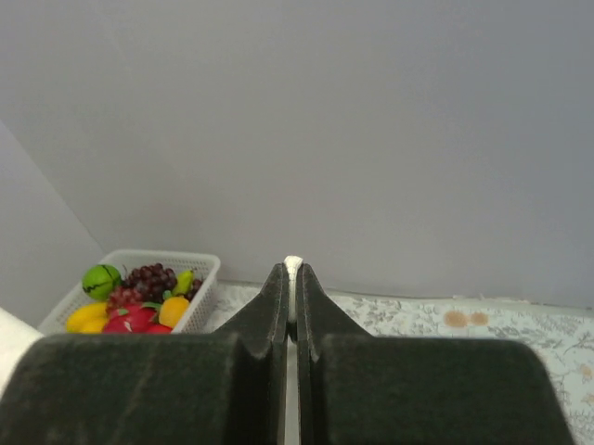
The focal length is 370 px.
Q: What distance separates the spot at (x=78, y=43) from the camera?
A: Looks like 605 mm.
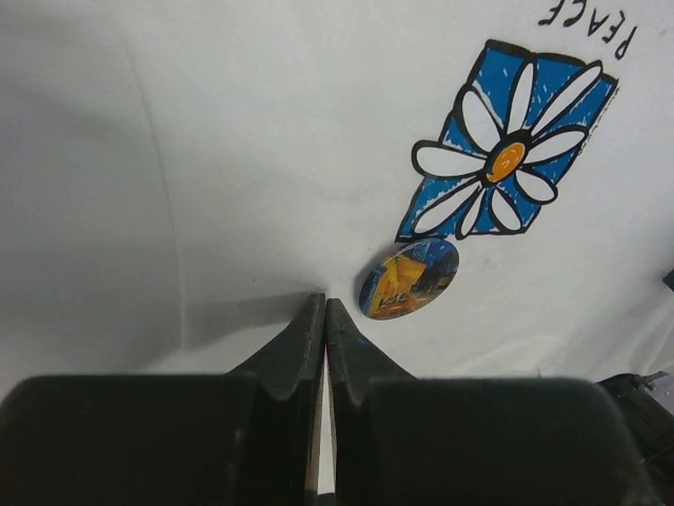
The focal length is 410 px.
Q: What distance separates the spot at (x=131, y=216) from the camera?
A: Looks like 103 mm.
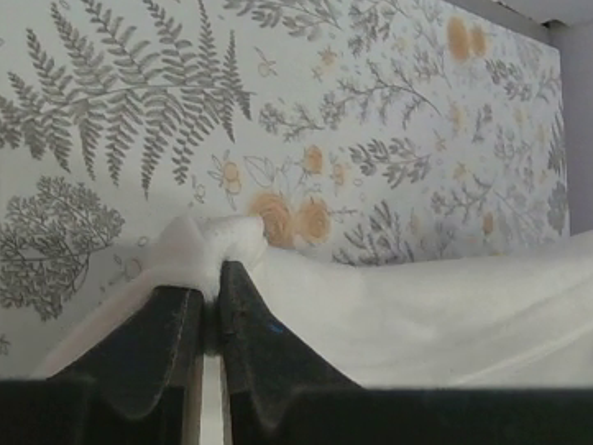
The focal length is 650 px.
Q: What distance separates the spot at (x=45, y=84) from the camera?
A: Looks like 261 mm.
